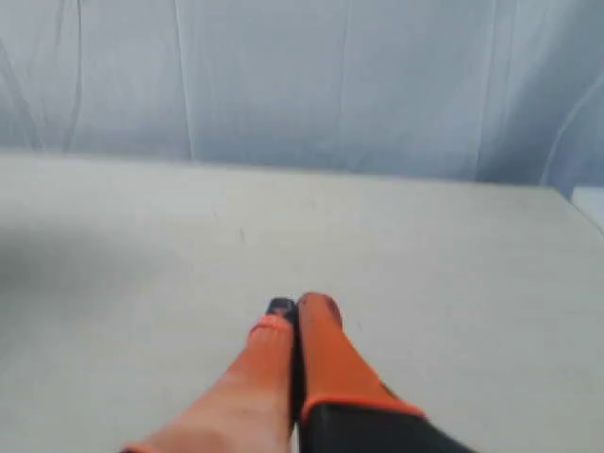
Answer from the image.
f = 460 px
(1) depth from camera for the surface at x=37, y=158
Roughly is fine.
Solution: I'd estimate 28 inches.
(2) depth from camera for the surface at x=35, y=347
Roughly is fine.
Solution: I'd estimate 15 inches.
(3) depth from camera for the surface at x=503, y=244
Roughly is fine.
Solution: I'd estimate 22 inches.
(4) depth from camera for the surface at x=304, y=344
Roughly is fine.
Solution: I'd estimate 4 inches.
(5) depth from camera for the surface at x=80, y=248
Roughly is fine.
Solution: I'd estimate 20 inches.
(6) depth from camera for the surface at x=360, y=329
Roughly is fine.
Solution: I'd estimate 16 inches.
